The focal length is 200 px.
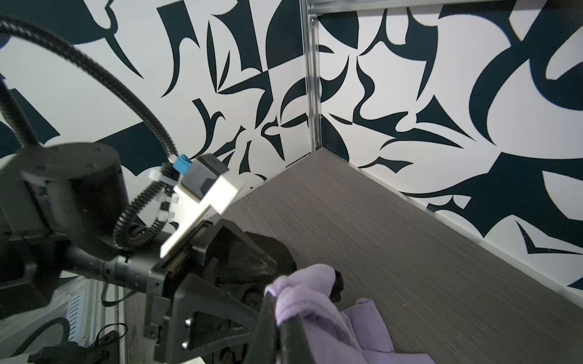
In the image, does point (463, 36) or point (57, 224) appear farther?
point (463, 36)

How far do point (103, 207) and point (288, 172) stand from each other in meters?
0.573

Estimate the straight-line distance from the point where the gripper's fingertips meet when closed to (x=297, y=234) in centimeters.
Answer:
44.4

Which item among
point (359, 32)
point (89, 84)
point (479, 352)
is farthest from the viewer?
point (359, 32)

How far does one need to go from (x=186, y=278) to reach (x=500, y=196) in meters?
0.555

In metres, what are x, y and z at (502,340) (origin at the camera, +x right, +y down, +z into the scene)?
(0.357, 0.233, 0.325)

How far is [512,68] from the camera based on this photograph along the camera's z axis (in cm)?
31.1

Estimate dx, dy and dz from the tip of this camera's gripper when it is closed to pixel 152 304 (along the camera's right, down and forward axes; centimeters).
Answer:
(-9.8, 3.8, 6.5)

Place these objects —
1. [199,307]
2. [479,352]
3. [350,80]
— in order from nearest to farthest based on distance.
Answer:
[199,307]
[479,352]
[350,80]

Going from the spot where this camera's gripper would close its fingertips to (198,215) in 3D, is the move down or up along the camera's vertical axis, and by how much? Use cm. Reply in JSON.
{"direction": "up", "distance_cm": 2.7}

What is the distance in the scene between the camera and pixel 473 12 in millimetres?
318

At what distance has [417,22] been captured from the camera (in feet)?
1.244

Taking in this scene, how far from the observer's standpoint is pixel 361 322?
0.363m

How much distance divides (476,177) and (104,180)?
0.594 metres

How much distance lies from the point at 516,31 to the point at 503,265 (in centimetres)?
38.0

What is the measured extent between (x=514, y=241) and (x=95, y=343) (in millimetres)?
873

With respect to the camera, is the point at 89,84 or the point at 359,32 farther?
the point at 359,32

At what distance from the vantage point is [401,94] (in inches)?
18.26

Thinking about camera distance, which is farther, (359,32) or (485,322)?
(359,32)

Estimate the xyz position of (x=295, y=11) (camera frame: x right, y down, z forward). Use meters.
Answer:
(0.045, -0.434, 0.548)

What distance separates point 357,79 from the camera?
1.772 ft

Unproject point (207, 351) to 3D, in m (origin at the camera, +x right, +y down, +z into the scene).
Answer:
(-0.057, 0.125, 0.162)

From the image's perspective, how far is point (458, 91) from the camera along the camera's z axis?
376 millimetres

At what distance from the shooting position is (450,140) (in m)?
0.425

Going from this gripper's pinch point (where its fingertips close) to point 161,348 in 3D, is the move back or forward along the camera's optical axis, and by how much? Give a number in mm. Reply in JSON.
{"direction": "forward", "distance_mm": 60}

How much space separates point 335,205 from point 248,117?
35.8 centimetres

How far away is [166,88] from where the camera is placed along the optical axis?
1.579 feet
